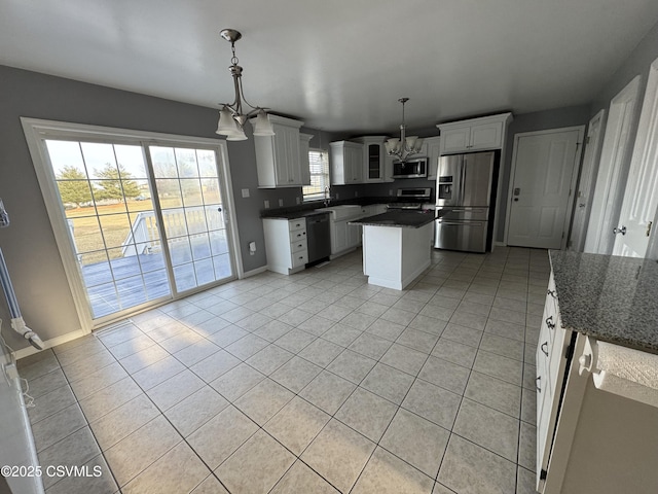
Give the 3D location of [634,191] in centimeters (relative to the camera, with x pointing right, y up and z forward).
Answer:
(235, 42, 205)

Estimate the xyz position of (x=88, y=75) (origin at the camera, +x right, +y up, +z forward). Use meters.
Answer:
(-2.15, 1.53, 2.39)

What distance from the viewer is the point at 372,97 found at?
3.38 m

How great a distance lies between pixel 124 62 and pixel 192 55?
59 centimetres

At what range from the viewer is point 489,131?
14.5ft

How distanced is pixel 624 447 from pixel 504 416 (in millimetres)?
749

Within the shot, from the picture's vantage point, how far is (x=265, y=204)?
432cm

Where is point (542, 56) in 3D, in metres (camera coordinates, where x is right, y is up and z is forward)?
(1.93, 1.73, 2.41)

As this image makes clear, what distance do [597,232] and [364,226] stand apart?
8.37ft

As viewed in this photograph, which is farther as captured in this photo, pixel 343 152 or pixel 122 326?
pixel 343 152

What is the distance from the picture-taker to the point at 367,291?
11.2 ft

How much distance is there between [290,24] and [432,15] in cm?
95

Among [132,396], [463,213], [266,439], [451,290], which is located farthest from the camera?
[463,213]

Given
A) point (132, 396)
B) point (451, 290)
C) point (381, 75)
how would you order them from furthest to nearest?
point (451, 290) > point (381, 75) > point (132, 396)

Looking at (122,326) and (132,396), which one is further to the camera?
(122,326)

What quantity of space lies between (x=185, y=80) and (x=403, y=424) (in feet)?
11.2

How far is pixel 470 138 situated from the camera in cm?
459

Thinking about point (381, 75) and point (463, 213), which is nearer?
point (381, 75)

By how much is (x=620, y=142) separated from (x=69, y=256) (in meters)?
5.43

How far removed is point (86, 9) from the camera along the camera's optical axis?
154 cm

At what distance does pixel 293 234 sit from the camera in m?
4.13

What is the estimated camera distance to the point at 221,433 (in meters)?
1.55

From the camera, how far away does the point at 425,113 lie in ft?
14.2
